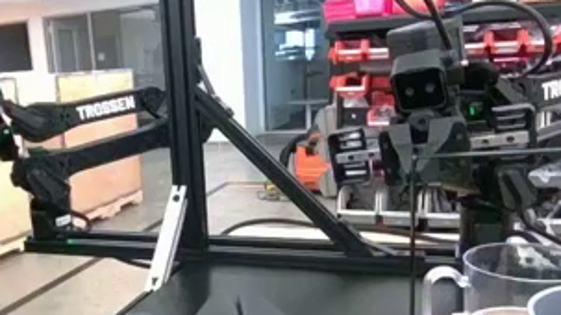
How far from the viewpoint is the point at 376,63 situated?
2.344m

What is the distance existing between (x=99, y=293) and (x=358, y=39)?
1691 millimetres

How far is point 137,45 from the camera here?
16.156ft

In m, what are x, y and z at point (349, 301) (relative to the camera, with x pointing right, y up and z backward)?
(0.070, -0.151, -0.643)

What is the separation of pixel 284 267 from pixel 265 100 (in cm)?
440.4

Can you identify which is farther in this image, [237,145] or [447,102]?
[237,145]

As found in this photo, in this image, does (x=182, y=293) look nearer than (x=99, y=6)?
Yes

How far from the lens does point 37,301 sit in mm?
2760

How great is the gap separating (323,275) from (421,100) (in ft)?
0.779

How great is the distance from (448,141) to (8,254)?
347.4cm

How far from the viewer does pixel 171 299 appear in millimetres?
650

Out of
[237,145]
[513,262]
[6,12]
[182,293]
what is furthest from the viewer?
[6,12]

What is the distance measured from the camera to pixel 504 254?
422 mm

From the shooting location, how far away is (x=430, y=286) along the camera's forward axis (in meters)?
0.422

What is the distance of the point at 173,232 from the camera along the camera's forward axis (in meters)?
0.733

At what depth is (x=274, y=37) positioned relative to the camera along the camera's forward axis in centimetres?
508.0

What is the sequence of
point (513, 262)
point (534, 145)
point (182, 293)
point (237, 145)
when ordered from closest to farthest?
1. point (513, 262)
2. point (534, 145)
3. point (182, 293)
4. point (237, 145)

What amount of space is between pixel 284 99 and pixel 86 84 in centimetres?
185.9

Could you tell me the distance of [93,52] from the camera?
4936 mm

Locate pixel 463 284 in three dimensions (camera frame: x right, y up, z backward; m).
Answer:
(0.113, -0.081, -0.397)

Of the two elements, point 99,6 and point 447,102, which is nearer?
point 447,102

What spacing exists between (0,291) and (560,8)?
2688 mm

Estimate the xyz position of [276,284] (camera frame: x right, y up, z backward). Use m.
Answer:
(-0.006, -0.146, -0.693)
